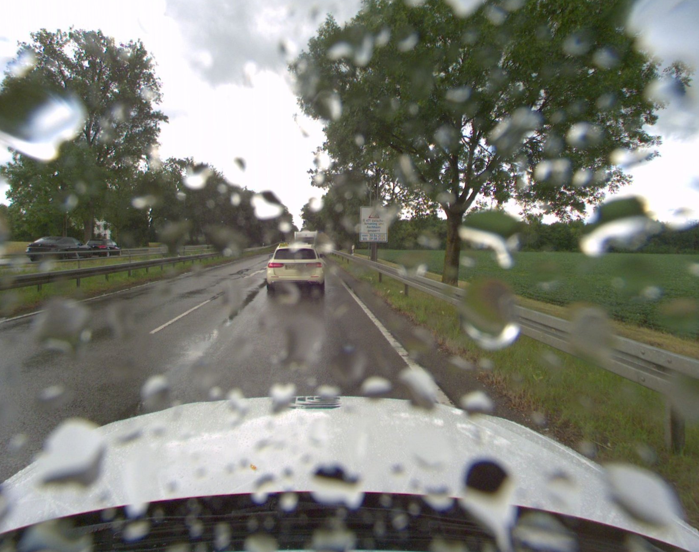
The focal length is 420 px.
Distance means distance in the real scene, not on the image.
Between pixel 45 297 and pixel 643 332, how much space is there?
1665cm

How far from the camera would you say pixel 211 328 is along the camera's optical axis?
714 centimetres

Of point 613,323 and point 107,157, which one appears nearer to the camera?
point 613,323

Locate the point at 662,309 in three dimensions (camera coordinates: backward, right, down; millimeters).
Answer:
(-17356, 11582, 1139)

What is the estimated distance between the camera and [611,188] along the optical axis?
555 inches

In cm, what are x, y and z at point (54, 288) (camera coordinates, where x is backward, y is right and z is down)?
(-1203, -926, 41)

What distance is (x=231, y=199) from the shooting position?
59.9m

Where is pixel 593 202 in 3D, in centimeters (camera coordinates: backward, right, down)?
(-1333, 722, -223)

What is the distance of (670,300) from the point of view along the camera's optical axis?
68.2ft

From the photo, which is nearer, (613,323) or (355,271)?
(613,323)

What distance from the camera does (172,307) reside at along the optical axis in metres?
9.68

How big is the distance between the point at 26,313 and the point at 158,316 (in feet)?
12.8

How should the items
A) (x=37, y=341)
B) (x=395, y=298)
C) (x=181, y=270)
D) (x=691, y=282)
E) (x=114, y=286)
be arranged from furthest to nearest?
(x=691, y=282), (x=181, y=270), (x=114, y=286), (x=395, y=298), (x=37, y=341)

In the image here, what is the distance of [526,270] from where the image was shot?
41.6 meters

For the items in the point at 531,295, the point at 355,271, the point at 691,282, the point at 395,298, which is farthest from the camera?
the point at 691,282

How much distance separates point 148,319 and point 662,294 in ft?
83.1

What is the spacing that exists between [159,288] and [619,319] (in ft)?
52.7

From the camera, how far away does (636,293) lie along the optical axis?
23576 millimetres

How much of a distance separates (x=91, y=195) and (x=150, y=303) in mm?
36597

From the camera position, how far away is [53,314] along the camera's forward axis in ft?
28.3

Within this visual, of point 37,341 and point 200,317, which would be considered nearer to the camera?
point 37,341

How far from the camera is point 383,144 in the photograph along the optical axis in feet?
41.0

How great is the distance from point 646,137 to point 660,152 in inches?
24.6
